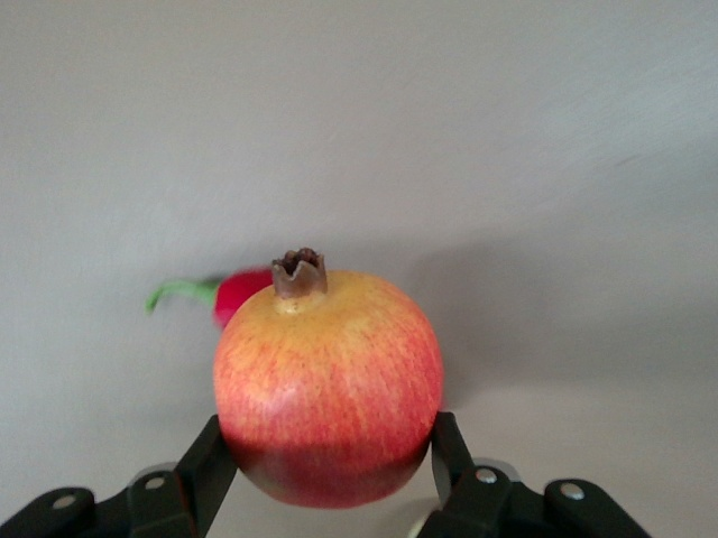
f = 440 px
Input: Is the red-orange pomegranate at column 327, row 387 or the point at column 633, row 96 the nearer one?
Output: red-orange pomegranate at column 327, row 387
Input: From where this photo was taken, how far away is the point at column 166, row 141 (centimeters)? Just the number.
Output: 26.3
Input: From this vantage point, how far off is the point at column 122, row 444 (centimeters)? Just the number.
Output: 30.9
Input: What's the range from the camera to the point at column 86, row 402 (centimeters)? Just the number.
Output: 31.0
